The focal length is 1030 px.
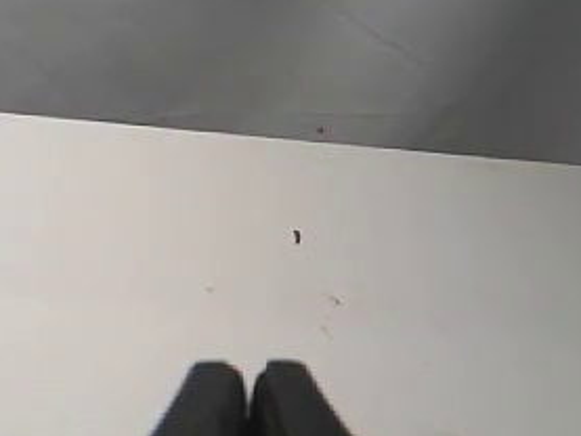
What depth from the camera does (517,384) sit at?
1.577 feet

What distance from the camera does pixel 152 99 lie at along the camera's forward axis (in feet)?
3.134

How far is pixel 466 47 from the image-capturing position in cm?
94.2

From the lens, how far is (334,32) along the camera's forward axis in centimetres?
92.9

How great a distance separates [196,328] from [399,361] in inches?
3.79

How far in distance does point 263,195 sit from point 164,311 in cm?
14.3

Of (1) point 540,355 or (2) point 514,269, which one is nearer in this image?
(1) point 540,355

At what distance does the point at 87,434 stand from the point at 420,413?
0.468ft

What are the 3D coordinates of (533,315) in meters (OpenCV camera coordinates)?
(0.123, 0.049, 0.536)

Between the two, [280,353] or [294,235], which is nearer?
[280,353]

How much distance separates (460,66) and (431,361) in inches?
20.19

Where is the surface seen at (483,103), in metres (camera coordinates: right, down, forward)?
(0.178, -0.106, 0.967)

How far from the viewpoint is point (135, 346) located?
18.45 inches

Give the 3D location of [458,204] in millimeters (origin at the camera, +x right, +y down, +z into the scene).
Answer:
(102, -8, 638)

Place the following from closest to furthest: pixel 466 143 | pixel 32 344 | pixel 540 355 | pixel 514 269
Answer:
pixel 32 344, pixel 540 355, pixel 514 269, pixel 466 143

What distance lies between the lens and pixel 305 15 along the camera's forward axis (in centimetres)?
92.1

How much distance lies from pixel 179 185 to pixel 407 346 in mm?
191

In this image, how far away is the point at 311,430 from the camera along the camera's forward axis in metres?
0.098

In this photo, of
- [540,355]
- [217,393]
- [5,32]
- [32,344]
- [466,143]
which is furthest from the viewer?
[466,143]

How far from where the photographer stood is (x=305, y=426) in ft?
0.326

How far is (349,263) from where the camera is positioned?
56.1 centimetres

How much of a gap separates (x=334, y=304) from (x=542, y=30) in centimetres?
51.1

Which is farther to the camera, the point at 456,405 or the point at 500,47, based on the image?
the point at 500,47
